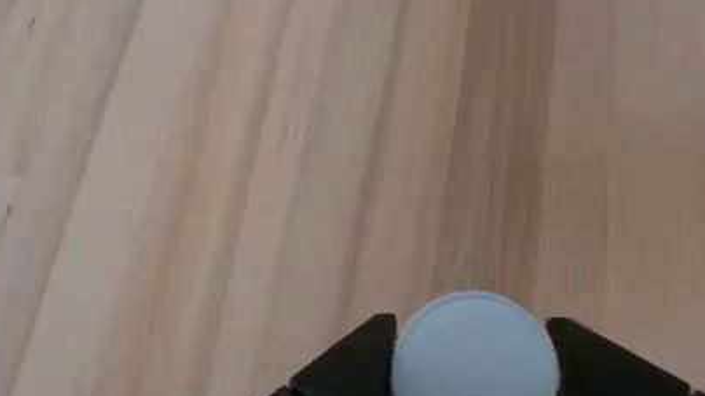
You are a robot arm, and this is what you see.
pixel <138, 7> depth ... 22.1 centimetres
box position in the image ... box not visible
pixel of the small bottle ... <475, 372>
